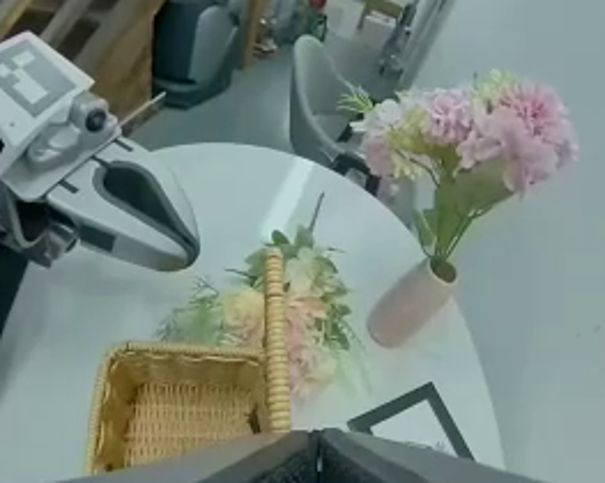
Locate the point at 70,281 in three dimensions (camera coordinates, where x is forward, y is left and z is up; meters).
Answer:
(0.348, 0.260, -0.042)

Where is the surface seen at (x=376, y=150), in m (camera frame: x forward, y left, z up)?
(0.243, -0.052, 0.066)

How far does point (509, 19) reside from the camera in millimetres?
950

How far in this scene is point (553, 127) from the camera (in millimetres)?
200

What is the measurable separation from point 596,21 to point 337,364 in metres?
0.768

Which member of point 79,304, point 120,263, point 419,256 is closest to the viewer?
point 79,304

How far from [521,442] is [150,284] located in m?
0.487

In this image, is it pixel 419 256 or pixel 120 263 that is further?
pixel 419 256

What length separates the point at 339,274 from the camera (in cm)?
45.1

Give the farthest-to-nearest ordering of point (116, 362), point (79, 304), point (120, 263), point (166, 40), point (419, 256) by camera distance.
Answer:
1. point (166, 40)
2. point (419, 256)
3. point (120, 263)
4. point (79, 304)
5. point (116, 362)

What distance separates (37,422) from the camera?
252 mm

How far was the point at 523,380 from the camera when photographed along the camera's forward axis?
394 millimetres

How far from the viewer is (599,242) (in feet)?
1.172

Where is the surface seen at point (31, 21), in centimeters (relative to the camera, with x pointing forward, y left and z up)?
(88.4, 89.3, 73.2)

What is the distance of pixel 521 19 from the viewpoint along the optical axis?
33.60 inches

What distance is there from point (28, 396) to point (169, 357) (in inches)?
6.68

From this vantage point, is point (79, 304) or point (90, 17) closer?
point (79, 304)

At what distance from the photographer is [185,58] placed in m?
1.901

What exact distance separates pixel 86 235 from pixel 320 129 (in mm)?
807

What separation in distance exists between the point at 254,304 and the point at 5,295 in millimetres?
261

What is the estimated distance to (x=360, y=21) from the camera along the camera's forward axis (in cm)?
413.1

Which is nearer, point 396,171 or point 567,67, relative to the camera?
point 396,171

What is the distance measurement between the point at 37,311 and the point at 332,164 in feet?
2.622
